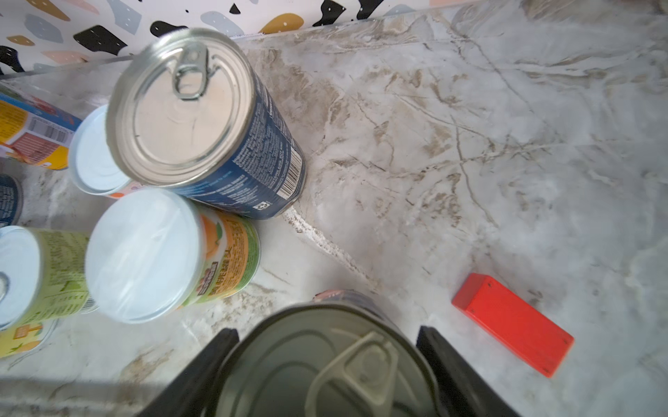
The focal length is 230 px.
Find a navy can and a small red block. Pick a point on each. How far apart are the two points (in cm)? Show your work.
Navy can: at (200, 138), depth ≈ 12.1 cm
Small red block: at (513, 322), depth ≈ 15.1 cm
Difference in the image plane ≈ 21.2 cm
Depth difference = 15.1 - 12.1 = 3.0 cm
Distance = √(difference in the image plane² + depth difference²) = √(21.2² + 3.0²) = 21.4 cm
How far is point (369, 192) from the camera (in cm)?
21.1
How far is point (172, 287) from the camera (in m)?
0.13
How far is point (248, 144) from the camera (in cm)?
12.2
